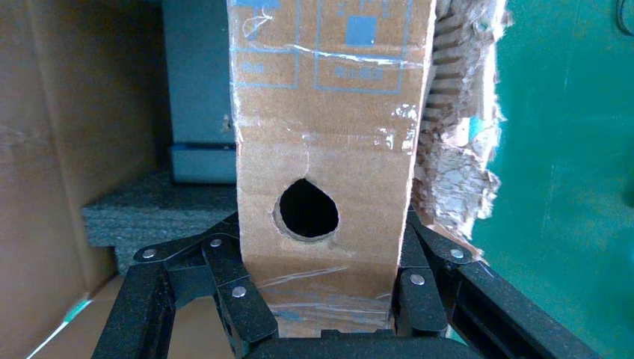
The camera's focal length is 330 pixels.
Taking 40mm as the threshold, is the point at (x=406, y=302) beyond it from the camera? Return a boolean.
true

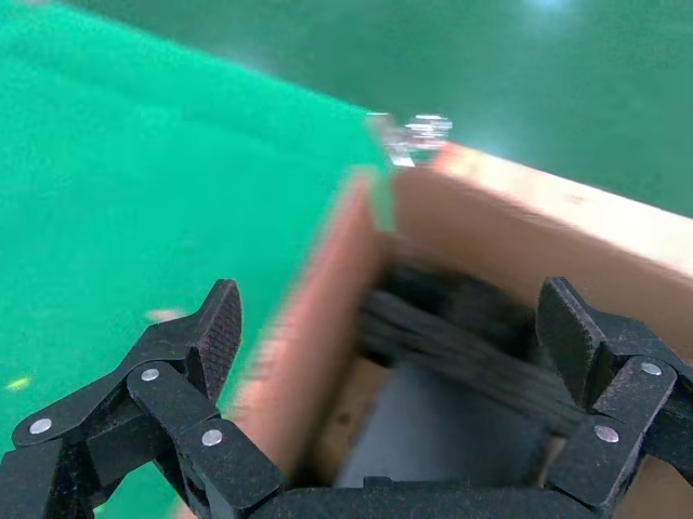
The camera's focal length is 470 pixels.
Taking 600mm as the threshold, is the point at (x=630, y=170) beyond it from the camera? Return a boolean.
false

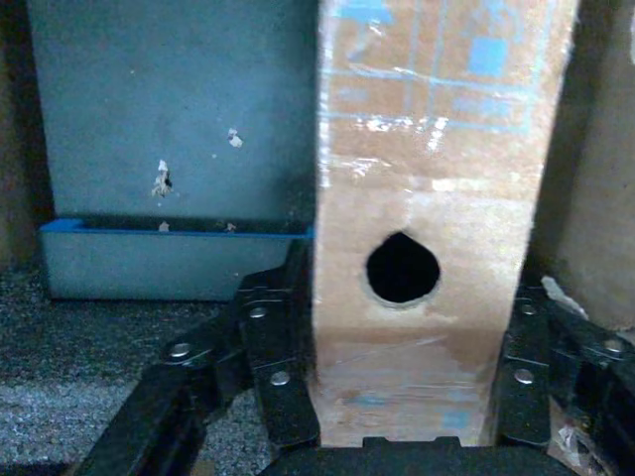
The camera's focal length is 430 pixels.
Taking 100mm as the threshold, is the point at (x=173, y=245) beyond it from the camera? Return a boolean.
true

